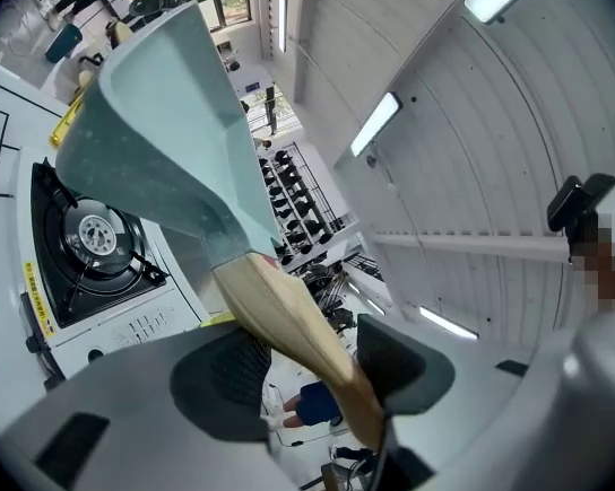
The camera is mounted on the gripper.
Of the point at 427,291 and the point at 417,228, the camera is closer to the point at 417,228.
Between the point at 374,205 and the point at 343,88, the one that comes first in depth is the point at 343,88.
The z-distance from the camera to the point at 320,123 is 3.3 metres.
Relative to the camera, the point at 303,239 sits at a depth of 3.2 metres.
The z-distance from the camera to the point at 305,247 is 3.2 metres.
